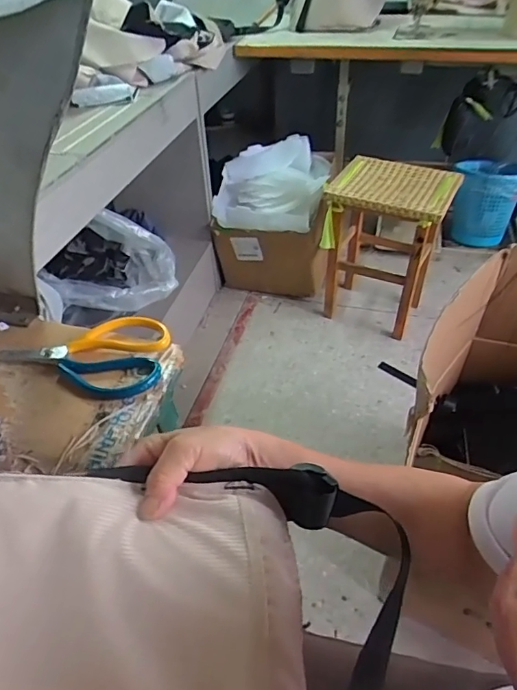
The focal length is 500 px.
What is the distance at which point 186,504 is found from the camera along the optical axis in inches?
13.88

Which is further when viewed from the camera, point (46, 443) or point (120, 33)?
point (120, 33)

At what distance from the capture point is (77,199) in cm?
118.5

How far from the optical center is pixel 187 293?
1877 mm

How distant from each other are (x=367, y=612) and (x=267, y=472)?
86.5 centimetres

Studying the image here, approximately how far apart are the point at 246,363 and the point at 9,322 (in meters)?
1.09

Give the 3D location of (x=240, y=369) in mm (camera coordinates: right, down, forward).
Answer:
(-59, 79, 1616)

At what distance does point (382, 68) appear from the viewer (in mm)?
1776

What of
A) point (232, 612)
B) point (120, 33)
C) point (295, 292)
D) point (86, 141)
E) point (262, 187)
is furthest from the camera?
point (295, 292)

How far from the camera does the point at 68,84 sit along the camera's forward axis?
1.254ft

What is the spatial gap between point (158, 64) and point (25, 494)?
1.32m

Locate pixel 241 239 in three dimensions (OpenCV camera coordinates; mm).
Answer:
(-61, -366, 1728)

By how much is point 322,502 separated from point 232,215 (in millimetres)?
1445

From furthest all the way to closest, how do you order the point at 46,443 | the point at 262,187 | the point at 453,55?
the point at 262,187, the point at 453,55, the point at 46,443

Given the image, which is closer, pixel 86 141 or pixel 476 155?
pixel 86 141

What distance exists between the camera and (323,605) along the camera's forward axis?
107.5cm

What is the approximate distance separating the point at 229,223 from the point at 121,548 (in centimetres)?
148.1

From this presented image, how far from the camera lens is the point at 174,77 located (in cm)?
139.7

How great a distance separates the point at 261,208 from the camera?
66.49 inches

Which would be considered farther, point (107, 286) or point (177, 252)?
point (177, 252)

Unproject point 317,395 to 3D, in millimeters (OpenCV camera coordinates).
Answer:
(181, 156, 1537)

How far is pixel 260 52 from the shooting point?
1618mm

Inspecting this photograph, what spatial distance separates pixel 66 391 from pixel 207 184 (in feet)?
4.67
